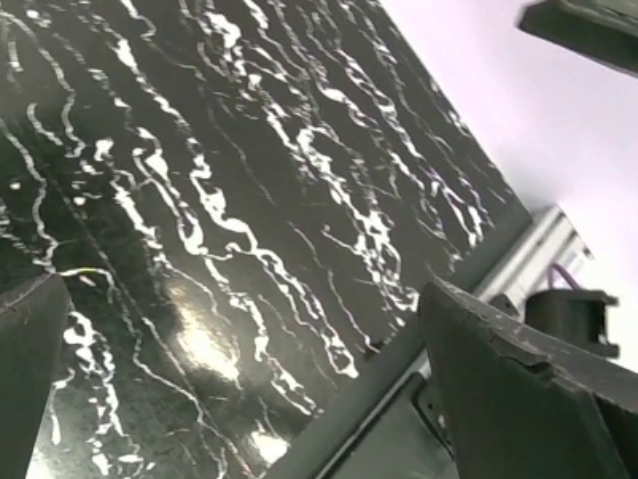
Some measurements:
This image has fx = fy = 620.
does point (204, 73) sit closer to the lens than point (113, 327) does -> no
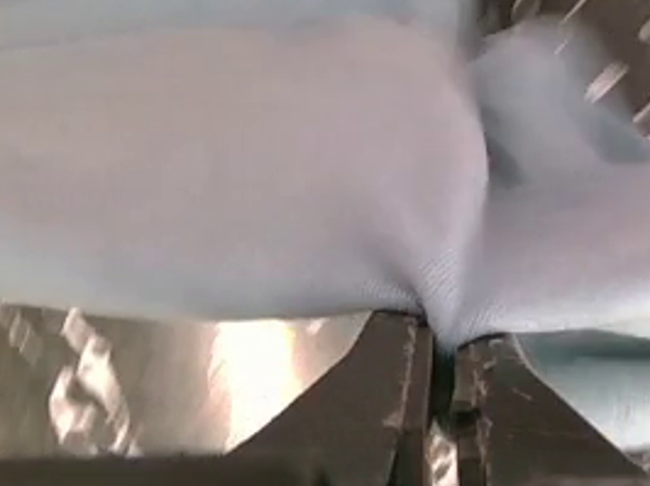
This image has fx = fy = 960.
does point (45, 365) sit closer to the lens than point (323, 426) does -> no
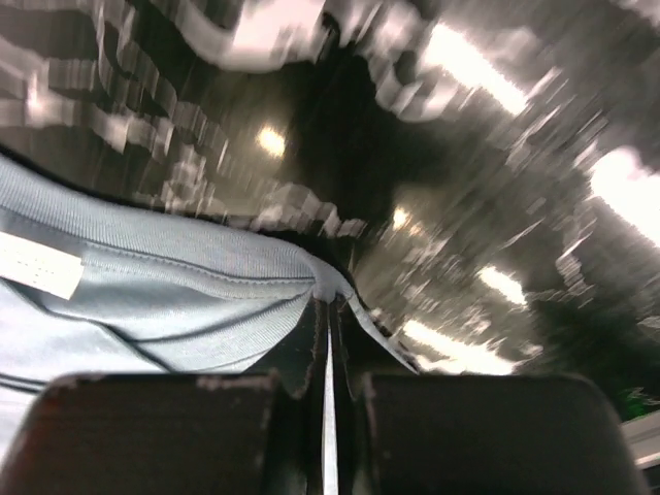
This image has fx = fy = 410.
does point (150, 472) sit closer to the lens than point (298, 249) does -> yes
